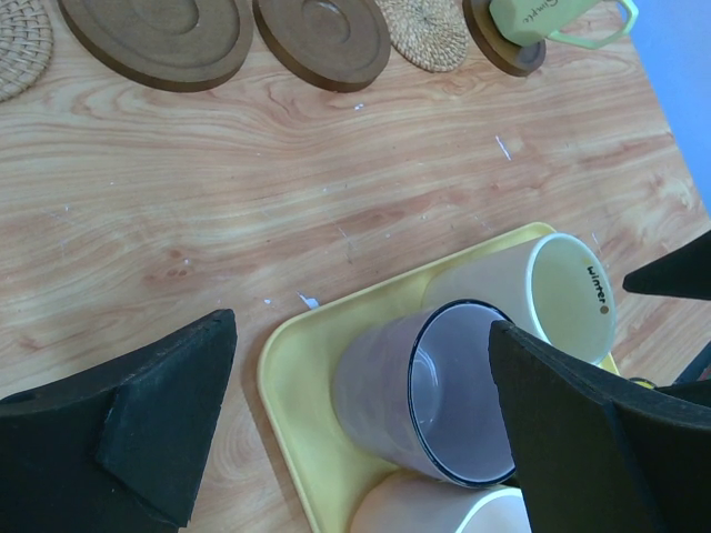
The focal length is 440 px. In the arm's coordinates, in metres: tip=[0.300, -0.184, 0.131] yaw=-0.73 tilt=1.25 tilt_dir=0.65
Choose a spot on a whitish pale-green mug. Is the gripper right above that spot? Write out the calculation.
Whitish pale-green mug: at (527, 22)
Where the gripper would land: (266, 358)
Error right in the picture ≈ 0.208 m
Error up in the picture ≈ 0.324 m
Picture right, in the arm's axes = (cos(yaw), sin(yaw)) = (cos(-0.73), sin(-0.73)) = (0.745, -0.667)
Picture up, in the arm's axes = (-sin(yaw), cos(yaw)) = (0.667, 0.745)
Move = error right * picture right + error up * picture up = 0.208 * (0.745, -0.667) + 0.324 * (0.667, 0.745) = (0.371, 0.103) m
Target = tip + move = (0.300, -0.184) + (0.371, 0.103) = (0.671, -0.081) m
Length of the move = sqrt(0.371^2 + 0.103^2) = 0.385 m
Lined up (within 0.02 m)? 0.385 >= 0.02, so no
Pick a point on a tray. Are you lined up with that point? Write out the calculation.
Tray: at (334, 474)
Where the gripper would land: (266, 358)
Error right in the picture ≈ 0.049 m
Error up in the picture ≈ -0.062 m
Picture right, in the arm's axes = (cos(yaw), sin(yaw)) = (cos(-0.73), sin(-0.73)) = (0.745, -0.667)
Picture up, in the arm's axes = (-sin(yaw), cos(yaw)) = (0.667, 0.745)
Move = error right * picture right + error up * picture up = 0.049 * (0.745, -0.667) + (-0.062) * (0.667, 0.745) = (-0.005, -0.079) m
Target = tip + move = (0.300, -0.184) + (-0.005, -0.079) = (0.295, -0.263) m
Length of the move = sqrt((-0.005)^2 + (-0.079)^2) = 0.079 m
Lined up (within 0.02 m)? 0.079 >= 0.02, so no
